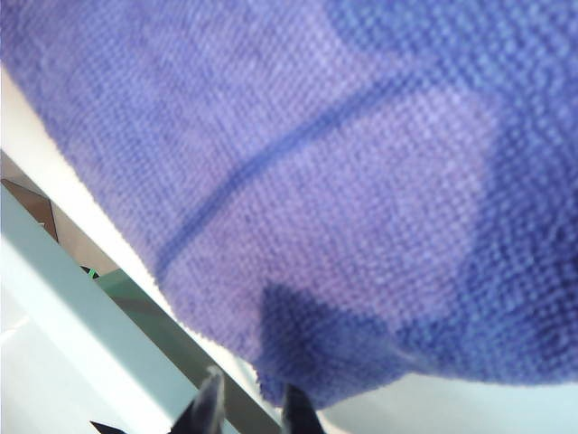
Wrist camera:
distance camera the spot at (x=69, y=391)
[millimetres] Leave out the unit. 229
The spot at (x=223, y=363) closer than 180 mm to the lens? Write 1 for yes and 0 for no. 1
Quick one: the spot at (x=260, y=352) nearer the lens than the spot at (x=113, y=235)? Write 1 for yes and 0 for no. 1
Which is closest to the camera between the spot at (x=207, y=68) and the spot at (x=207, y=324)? spot at (x=207, y=68)
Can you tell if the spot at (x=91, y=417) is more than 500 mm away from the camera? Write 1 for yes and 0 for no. 0
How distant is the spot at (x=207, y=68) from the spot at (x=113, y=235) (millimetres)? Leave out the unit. 84
